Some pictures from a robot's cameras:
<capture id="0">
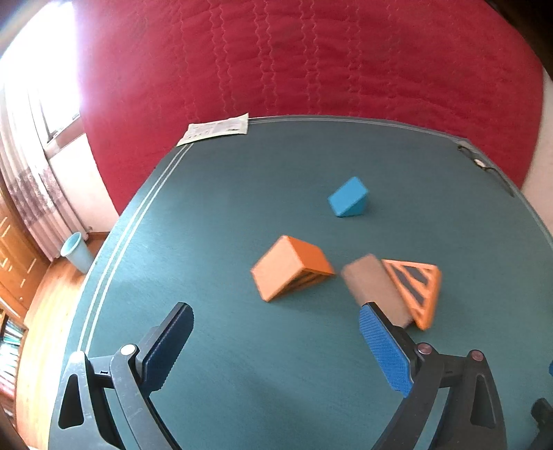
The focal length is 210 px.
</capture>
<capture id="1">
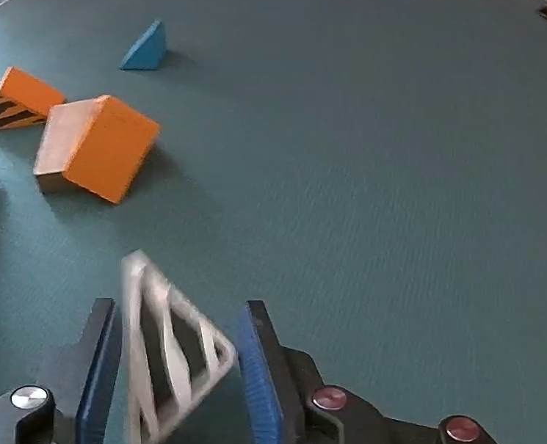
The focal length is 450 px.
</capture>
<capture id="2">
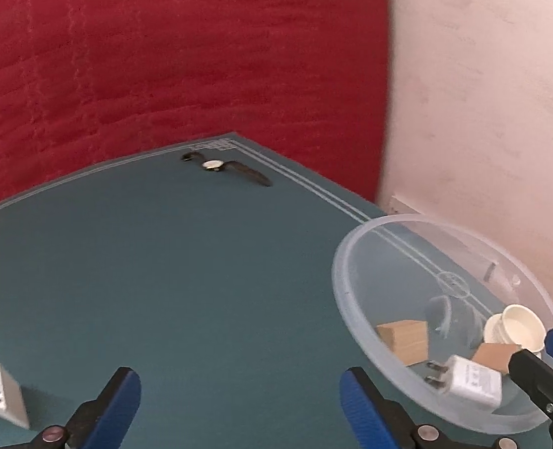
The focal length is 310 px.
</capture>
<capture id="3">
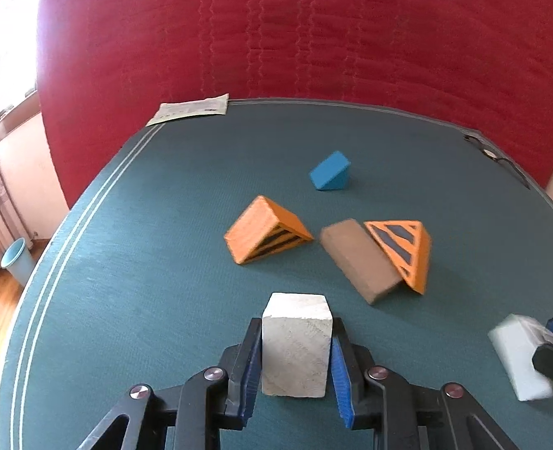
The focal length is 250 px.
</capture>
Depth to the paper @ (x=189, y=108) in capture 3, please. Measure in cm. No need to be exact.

43

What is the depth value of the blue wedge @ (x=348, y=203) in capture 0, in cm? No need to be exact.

19

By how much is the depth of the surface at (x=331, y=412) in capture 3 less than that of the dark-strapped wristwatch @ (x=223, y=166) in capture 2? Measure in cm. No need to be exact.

35

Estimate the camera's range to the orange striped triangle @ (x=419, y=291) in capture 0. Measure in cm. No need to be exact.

11

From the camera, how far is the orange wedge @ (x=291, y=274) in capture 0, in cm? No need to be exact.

14

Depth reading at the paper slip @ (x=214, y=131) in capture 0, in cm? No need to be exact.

37

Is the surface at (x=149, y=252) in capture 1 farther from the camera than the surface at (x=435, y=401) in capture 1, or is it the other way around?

surface at (x=149, y=252) in capture 1

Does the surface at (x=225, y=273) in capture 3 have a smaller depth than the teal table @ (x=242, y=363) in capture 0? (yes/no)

No

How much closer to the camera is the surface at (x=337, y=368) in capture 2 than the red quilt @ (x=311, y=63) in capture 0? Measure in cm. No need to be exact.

16

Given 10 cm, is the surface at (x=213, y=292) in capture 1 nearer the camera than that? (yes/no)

No

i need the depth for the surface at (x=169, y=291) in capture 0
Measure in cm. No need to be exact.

16

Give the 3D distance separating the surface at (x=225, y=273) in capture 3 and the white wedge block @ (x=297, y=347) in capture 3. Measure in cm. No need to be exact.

8

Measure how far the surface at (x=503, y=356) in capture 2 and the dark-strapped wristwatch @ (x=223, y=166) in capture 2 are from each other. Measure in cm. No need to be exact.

41

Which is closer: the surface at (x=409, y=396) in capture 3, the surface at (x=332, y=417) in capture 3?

surface at (x=409, y=396) in capture 3

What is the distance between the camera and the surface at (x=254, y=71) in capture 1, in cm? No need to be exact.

28

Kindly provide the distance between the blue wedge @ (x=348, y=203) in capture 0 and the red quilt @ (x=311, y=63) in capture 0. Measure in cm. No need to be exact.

39

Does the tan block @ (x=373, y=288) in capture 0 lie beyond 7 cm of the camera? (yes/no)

Yes

